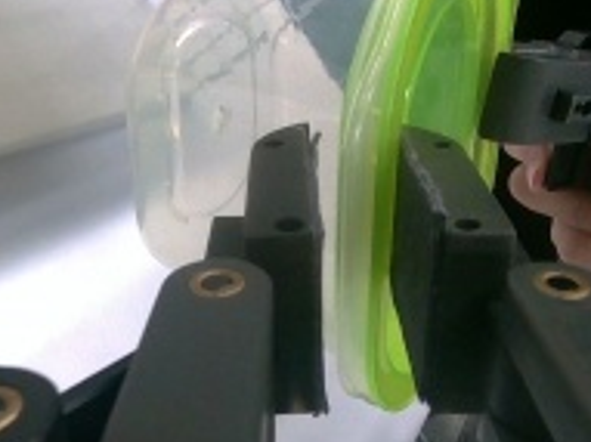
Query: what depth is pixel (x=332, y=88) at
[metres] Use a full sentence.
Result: The scene depth at pixel (x=332, y=88) is 0.129 meters.
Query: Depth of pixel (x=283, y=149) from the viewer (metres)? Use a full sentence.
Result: From the lens, pixel (x=283, y=149) is about 0.107 meters away.
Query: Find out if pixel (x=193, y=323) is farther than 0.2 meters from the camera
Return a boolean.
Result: False
